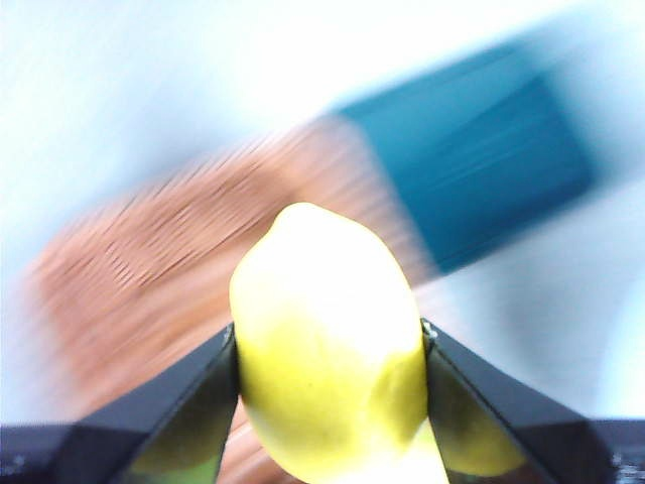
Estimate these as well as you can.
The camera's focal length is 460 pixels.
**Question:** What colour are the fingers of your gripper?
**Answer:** My gripper's fingers are dark grey or black.

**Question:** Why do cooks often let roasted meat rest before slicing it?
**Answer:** To help it keep its juices.

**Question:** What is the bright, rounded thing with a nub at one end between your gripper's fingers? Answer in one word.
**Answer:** Lemon

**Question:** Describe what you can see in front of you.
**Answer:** A lemon is between my dark gripper fingers, brightly lit from above. Behind it, a brownish-orange shape and a teal block-like shape are blurred against a pale background.

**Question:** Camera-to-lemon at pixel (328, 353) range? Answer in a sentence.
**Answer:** That's 10.2cm.

